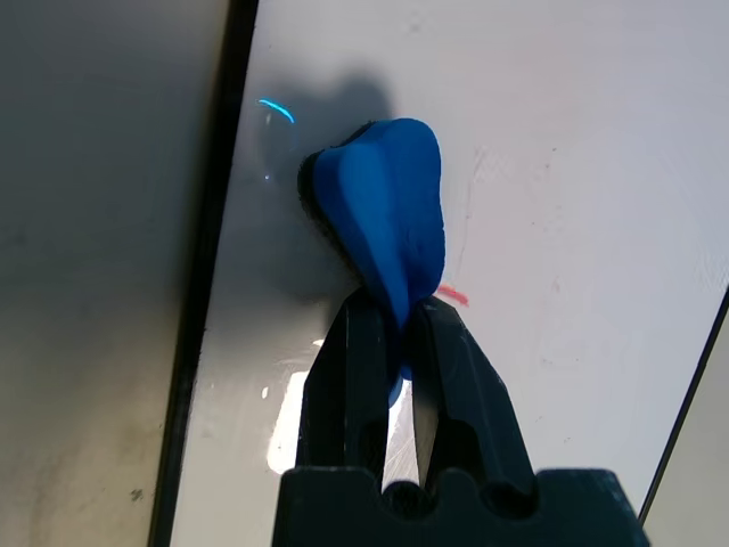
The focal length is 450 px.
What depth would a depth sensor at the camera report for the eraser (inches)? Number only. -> 4.2
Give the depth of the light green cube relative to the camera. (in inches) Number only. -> not found
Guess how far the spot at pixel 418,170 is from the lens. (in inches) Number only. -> 4.3
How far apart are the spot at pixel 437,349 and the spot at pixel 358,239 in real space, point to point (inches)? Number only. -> 1.2
